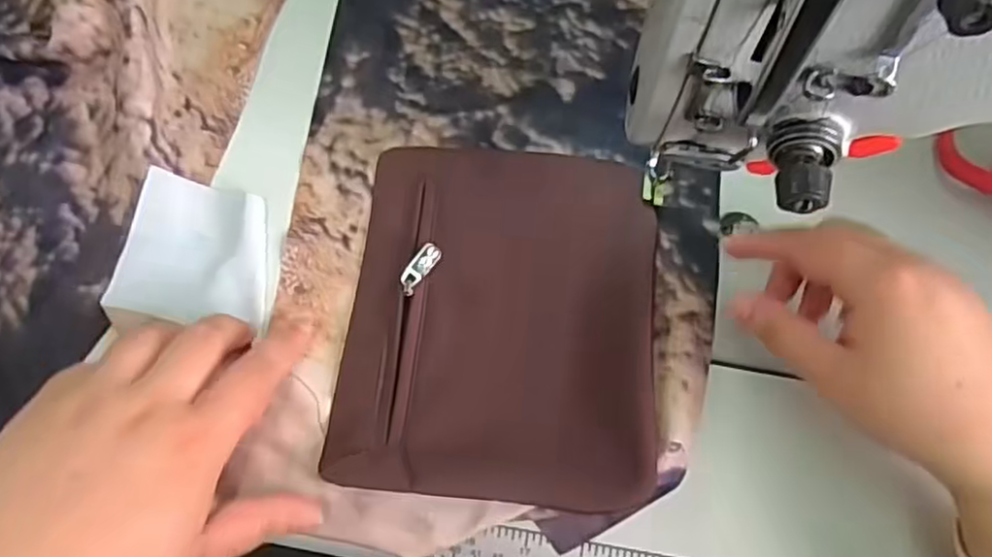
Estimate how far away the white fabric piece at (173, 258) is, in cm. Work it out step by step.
Endpoints: (100, 301), (266, 301)
True size ≈ 8.6 cm
Size in the image = 266 - 100 = 166 px
Focal length ≈ 700 px
Distance = focal length × true size / size in the image = 700 × 8.6 / 166 = 36.3 cm
